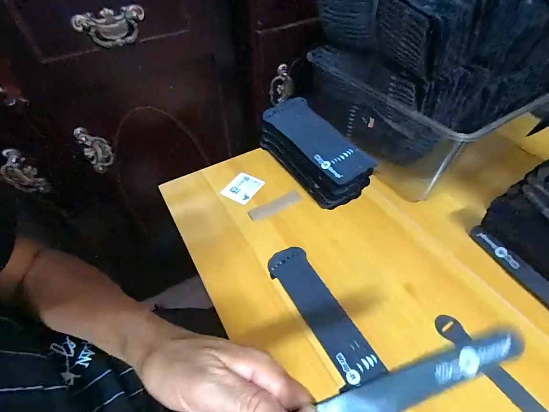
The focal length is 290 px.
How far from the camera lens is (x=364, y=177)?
42.3cm

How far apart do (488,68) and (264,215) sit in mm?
357

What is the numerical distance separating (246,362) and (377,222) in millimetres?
320

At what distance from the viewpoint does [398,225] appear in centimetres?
43.8

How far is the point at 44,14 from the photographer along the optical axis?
0.360 meters

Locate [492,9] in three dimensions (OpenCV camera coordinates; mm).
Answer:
(241, -217, 324)

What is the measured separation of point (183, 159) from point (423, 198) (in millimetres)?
443

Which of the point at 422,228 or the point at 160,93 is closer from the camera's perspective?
the point at 422,228

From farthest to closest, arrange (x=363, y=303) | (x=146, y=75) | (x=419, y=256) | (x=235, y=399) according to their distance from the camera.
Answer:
(x=146, y=75) > (x=419, y=256) > (x=363, y=303) > (x=235, y=399)

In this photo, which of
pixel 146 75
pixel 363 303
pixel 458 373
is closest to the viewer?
pixel 458 373

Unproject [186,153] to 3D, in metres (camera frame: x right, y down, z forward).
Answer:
(-0.176, -0.105, 0.586)

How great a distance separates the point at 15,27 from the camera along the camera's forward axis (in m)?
0.352

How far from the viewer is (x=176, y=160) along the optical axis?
589 millimetres

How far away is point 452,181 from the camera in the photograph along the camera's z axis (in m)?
0.487

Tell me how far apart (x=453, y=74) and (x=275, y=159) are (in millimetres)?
288

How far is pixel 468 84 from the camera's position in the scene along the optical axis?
39.3cm

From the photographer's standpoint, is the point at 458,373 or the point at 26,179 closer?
the point at 458,373

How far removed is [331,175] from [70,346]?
0.371 m

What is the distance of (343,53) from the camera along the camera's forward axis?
45.3cm

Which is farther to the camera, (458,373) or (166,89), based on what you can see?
(166,89)

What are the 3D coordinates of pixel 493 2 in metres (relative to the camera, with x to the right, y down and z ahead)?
(0.236, -0.220, 0.316)

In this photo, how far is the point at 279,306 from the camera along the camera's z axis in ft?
1.169

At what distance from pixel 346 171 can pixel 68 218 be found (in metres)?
0.499
